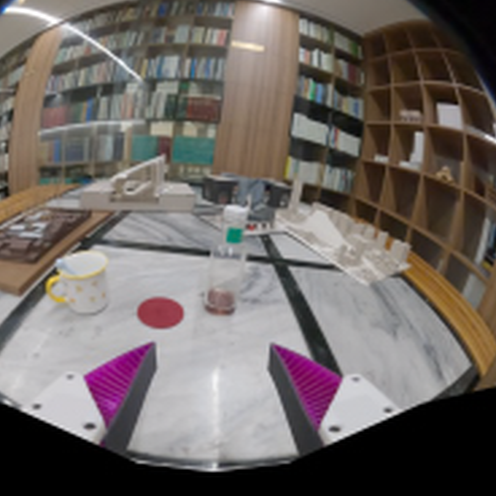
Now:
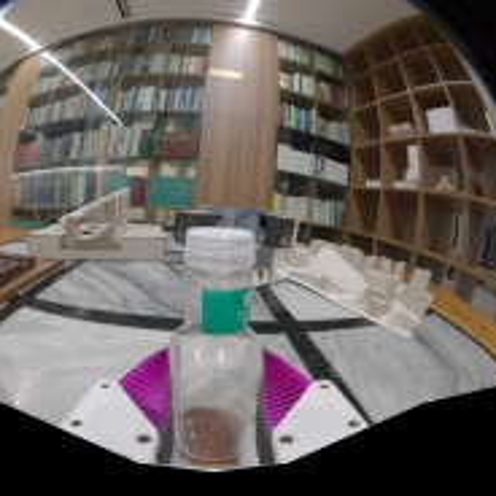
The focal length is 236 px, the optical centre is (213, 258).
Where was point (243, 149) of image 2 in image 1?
[262, 116]
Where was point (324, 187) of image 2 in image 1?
[337, 155]
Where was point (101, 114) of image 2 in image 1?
[128, 79]
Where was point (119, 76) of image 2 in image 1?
[144, 46]
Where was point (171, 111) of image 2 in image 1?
[195, 78]
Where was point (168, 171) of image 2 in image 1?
[191, 130]
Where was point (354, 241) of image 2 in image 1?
[359, 208]
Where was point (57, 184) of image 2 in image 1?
[85, 143]
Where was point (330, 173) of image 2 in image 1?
[342, 144]
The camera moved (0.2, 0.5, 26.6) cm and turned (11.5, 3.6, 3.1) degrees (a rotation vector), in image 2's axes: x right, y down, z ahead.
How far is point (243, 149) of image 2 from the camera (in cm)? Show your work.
In image 1: (262, 116)
Lens distortion: too large to triangulate
Estimated depth ≈ 210.8 cm
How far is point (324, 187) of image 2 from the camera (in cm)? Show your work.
In image 1: (337, 155)
Lens distortion: too large to triangulate
Estimated depth ≈ 250.8 cm
